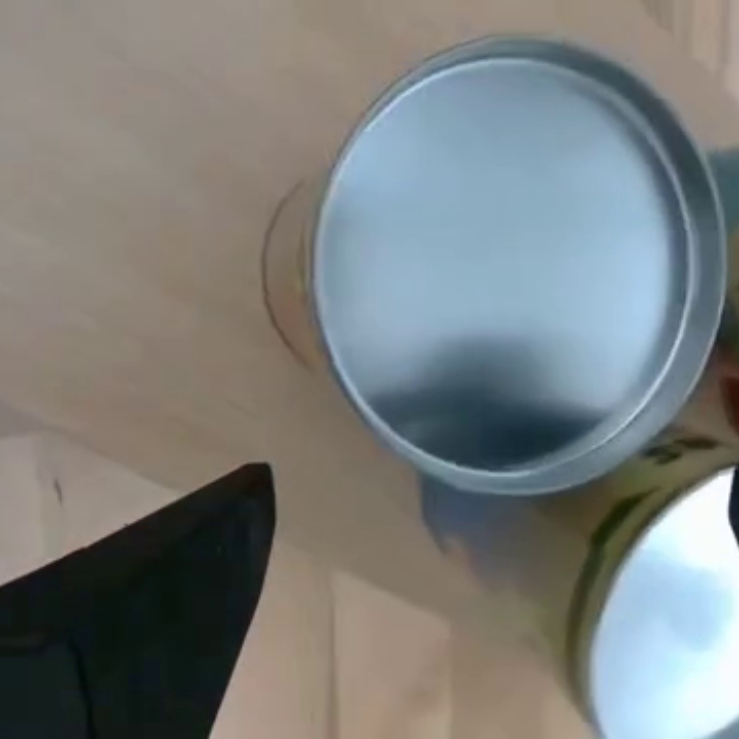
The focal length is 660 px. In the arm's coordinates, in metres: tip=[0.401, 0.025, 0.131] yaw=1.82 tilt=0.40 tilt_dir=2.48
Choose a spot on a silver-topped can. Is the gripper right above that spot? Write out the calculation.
Silver-topped can: pixel (604, 563)
Where the gripper would land: (515, 487)
Error right in the image ~ 0.018 m
Error up in the image ~ -0.016 m
Image right, in the arm's axes = (cos(yaw), sin(yaw)) = (cos(1.82), sin(1.82)) = (-0.247, 0.969)
Image up, in the arm's axes = (-sin(yaw), cos(yaw)) = (-0.969, -0.247)
Move = error right * image right + error up * image up = 0.018 * (-0.247, 0.969) + (-0.016) * (-0.969, -0.247) = (0.011, 0.021) m
Goal = tip + move = (0.401, 0.025) + (0.011, 0.021) = (0.412, 0.046) m
Length of the move = sqrt(0.011**2 + 0.021**2) = 0.024 m
Lined up (within 0.02 m)? 0.024 >= 0.02, so no
